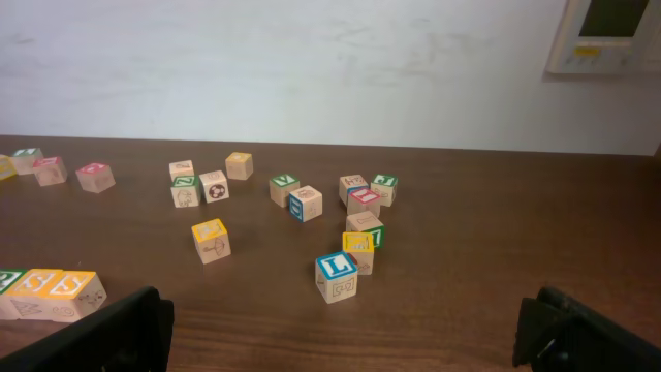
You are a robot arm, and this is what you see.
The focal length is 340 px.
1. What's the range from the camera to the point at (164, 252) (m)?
0.366 m.
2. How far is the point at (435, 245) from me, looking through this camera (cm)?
38.2 cm.
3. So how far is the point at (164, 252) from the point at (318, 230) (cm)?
17.3 cm.
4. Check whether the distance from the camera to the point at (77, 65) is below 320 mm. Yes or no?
No.
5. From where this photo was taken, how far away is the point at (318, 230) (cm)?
40.4 cm.
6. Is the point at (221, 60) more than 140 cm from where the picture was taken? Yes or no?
No.
